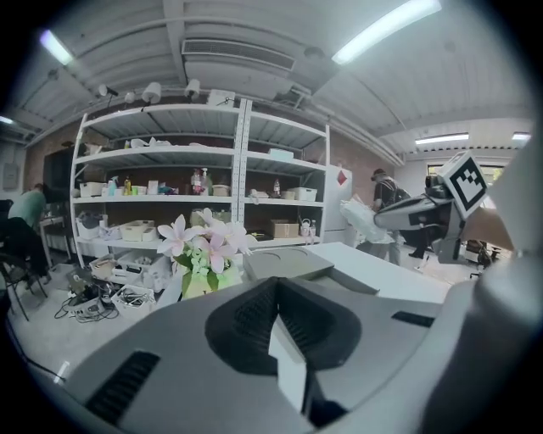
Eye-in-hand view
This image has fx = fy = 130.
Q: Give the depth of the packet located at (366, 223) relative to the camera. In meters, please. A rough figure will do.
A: Maybe 0.19 meters.
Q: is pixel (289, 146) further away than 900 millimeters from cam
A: yes
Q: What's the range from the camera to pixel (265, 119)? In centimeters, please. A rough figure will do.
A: Roughly 111 centimeters from the viewpoint.
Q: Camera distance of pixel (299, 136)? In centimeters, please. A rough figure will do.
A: About 144 centimeters from the camera.
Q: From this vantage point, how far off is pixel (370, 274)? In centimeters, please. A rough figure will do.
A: Around 38 centimeters.
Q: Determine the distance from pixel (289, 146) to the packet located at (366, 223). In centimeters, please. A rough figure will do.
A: ~195 centimeters
